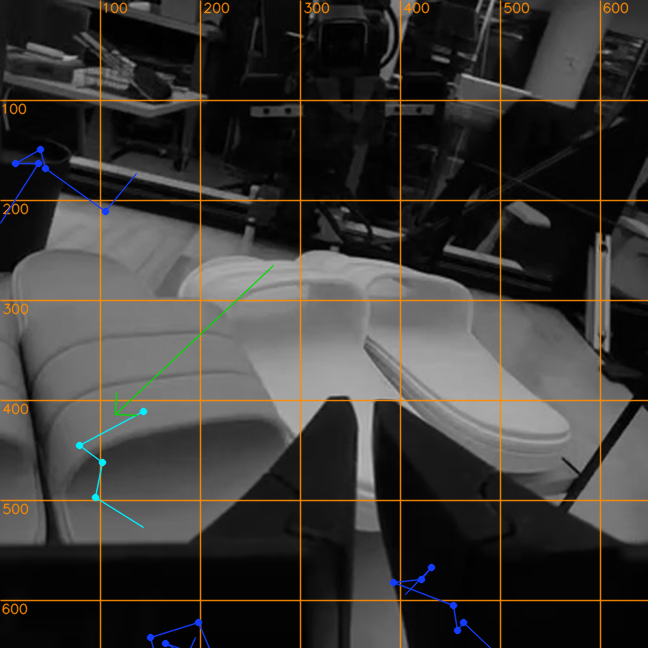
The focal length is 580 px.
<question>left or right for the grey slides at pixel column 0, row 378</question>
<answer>My answer: left.</answer>
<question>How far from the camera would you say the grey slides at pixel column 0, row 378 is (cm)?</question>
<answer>Roughly 19.8 cm from the viewpoint.</answer>
